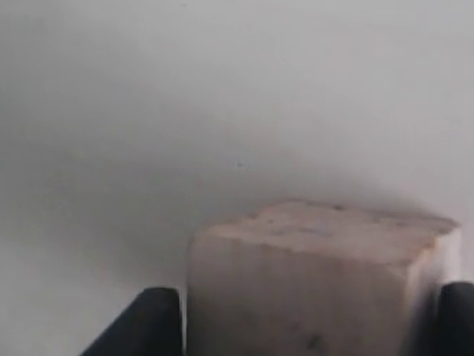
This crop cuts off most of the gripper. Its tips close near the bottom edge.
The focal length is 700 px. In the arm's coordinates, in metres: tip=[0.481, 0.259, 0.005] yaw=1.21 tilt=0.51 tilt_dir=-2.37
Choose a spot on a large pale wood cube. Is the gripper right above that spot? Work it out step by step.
Large pale wood cube: pixel (313, 298)
Where the gripper would land: (310, 341)
Offset right in the image ≈ 0.005 m
Offset up in the image ≈ 0.013 m
Image right, in the arm's axes = (cos(yaw), sin(yaw)) = (cos(1.21), sin(1.21)) = (0.353, 0.936)
Image up, in the arm's axes = (-sin(yaw), cos(yaw)) = (-0.936, 0.353)
Move = offset right × image right + offset up × image up = 0.005 × (0.353, 0.936) + 0.013 × (-0.936, 0.353) = (-0.010, 0.009) m
Goal = tip + move = (0.481, 0.259) + (-0.010, 0.009) = (0.471, 0.268) m
Distance to move = √((-0.010)² + 0.009²) = 0.013 m
Lined up (within 0.02 m)? 0.013 < 0.02, so yes
